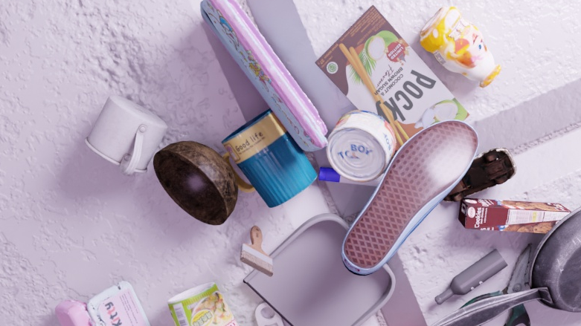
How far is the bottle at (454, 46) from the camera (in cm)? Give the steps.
Edge pixels: (430, 19), (494, 79)
Physical span ≈ 11.1 cm
Apparent span = sqrt((494 - 430)^2 + (79 - 19)^2) = 88 px
Focal length ≈ 680 px
Depth = focal length * physical span / apparent span = 680 * 11.1 / 88 = 85.8 cm
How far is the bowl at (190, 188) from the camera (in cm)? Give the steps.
Edge pixels: (162, 148), (229, 215)
Physical span ≈ 12.5 cm
Apparent span = sqrt((229 - 162)^2 + (215 - 148)^2) = 95 px
Depth = focal length * physical span / apparent span = 680 * 12.5 / 95 = 89.5 cm
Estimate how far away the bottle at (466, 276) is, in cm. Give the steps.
Edge pixels: (436, 302), (502, 256)
Physical span ≈ 11.5 cm
Apparent span = sqrt((502 - 436)^2 + (302 - 256)^2) = 80 px
Depth = focal length * physical span / apparent span = 680 * 11.5 / 80 = 97.8 cm
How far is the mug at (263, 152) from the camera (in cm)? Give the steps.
Edge pixels: (242, 125), (297, 194)
Physical span ≈ 11.6 cm
Apparent span = sqrt((297 - 242)^2 + (194 - 125)^2) = 88 px
Depth = focal length * physical span / apparent span = 680 * 11.6 / 88 = 89.6 cm
